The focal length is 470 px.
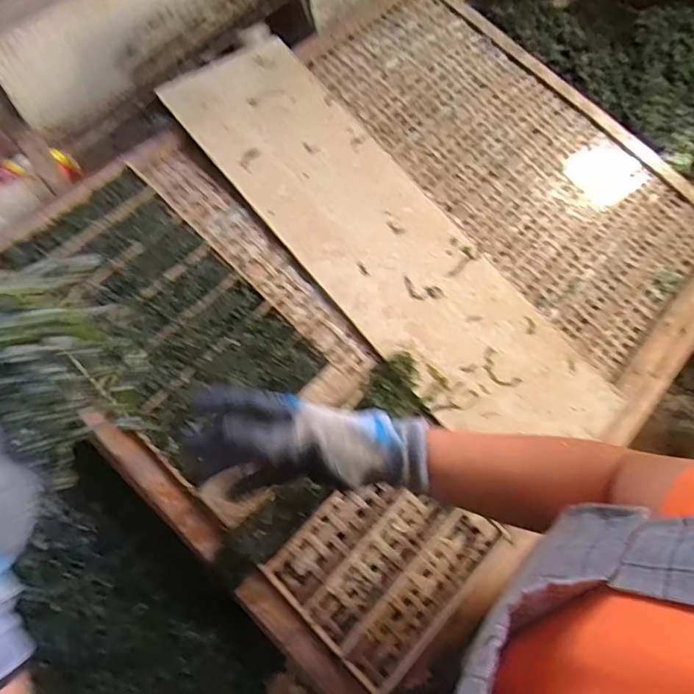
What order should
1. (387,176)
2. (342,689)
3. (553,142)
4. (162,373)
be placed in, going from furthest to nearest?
1. (553,142)
2. (387,176)
3. (162,373)
4. (342,689)

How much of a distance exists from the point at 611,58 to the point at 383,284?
0.732 m

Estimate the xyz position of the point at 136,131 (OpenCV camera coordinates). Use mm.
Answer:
(-384, -394, 850)

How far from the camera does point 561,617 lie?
24.1 cm

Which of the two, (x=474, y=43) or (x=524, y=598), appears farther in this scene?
(x=474, y=43)

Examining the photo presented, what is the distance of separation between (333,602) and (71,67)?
0.873m

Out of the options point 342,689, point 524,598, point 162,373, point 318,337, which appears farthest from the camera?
point 318,337

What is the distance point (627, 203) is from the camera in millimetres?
817

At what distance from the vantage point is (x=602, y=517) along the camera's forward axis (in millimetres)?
270

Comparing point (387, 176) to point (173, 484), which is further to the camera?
point (387, 176)

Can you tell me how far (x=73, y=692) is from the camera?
0.459m

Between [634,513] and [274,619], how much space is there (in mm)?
415

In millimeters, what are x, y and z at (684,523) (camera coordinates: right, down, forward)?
(164, 86, 227)

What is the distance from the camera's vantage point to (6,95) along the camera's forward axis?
2.261ft

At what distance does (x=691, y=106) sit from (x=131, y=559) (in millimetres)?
1268

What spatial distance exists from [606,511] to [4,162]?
0.858 meters

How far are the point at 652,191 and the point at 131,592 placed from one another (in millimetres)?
1022

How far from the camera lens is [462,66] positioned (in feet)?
2.709

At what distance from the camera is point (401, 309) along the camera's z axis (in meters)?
0.666

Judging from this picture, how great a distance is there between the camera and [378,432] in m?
0.376

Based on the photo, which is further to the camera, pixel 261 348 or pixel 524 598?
pixel 261 348

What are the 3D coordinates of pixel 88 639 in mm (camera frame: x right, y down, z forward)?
(-265, 300, 479)

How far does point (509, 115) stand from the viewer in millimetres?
818
